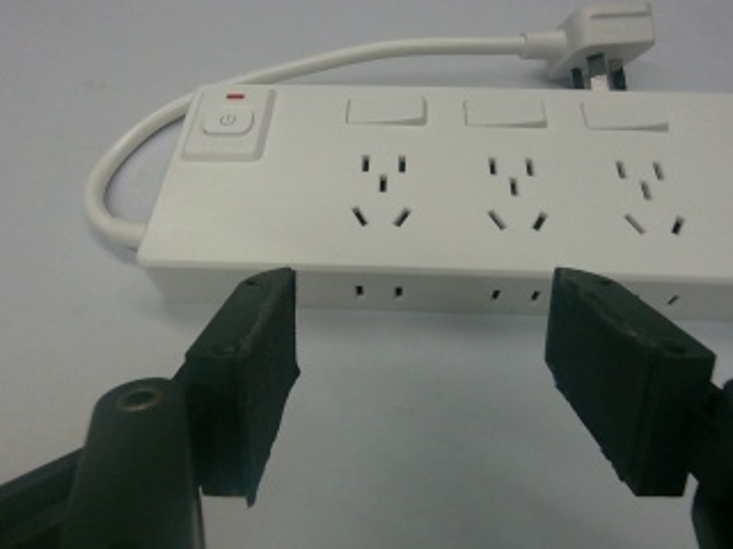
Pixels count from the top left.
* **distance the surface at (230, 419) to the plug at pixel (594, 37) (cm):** 20.1
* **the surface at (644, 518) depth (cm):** 13.4
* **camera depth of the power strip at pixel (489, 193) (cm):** 16.6
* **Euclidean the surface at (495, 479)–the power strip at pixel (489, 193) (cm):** 8.9
